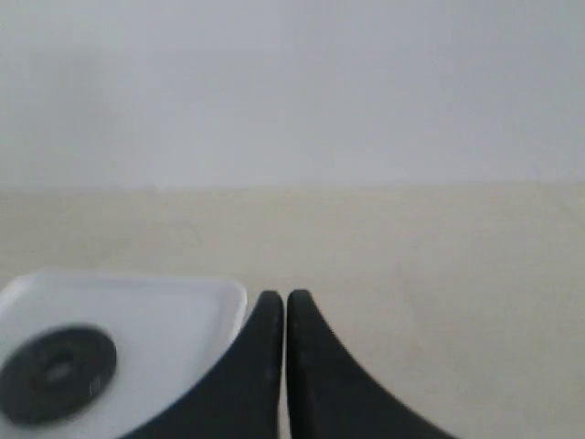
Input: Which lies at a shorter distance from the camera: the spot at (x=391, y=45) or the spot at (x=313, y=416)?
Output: spot at (x=313, y=416)
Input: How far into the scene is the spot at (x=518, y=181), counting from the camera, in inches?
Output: 26.4
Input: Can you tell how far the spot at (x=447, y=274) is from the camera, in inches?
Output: 19.7
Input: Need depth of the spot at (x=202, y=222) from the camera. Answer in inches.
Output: 24.9
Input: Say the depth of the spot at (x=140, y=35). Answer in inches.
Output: 23.5
